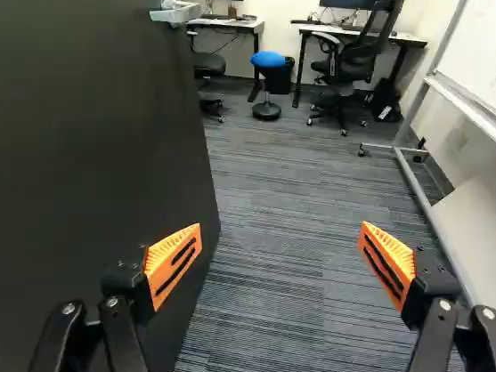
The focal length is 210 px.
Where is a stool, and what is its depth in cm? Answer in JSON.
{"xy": [267, 59], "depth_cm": 182.8}
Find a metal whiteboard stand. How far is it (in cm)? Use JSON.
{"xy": [394, 146], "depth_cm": 175.9}
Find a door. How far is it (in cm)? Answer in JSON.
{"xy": [81, 135], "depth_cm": 29.3}
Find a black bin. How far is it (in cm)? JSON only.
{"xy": [284, 80], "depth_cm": 268.8}
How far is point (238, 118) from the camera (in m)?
2.23
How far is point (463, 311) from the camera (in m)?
0.10
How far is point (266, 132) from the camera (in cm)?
205.8
